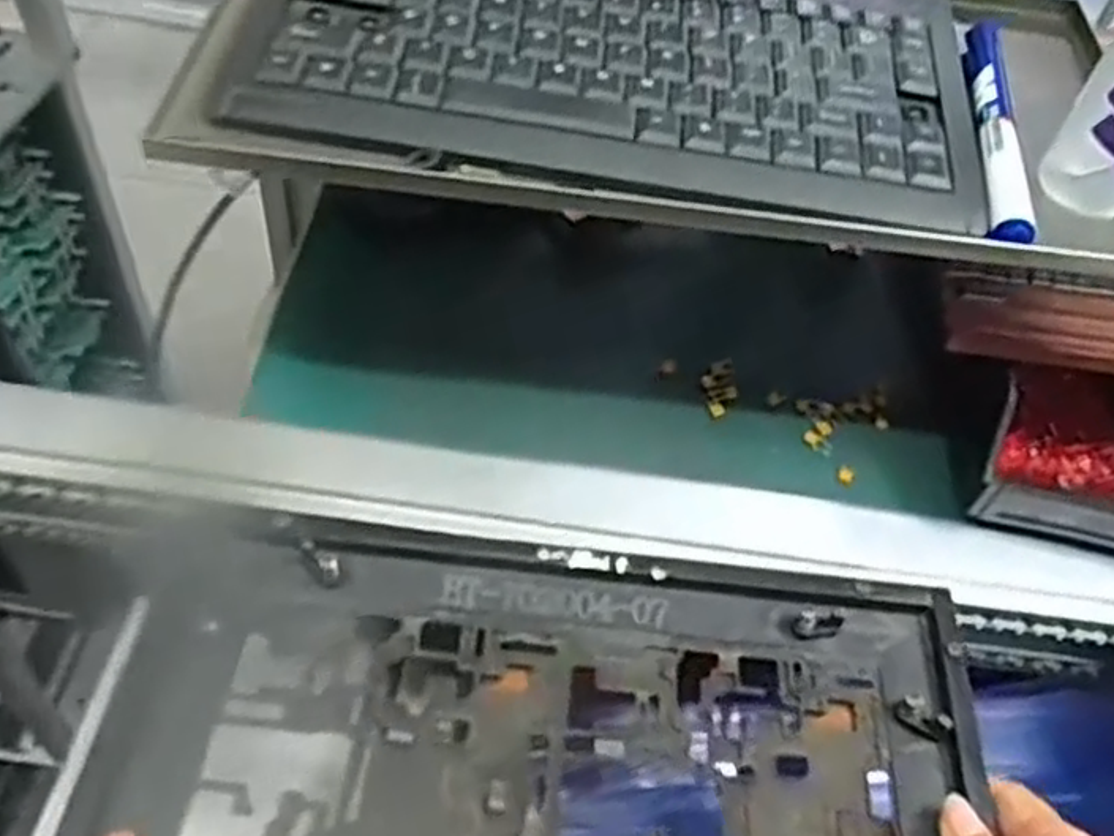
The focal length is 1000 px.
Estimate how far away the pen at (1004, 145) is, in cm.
42.3
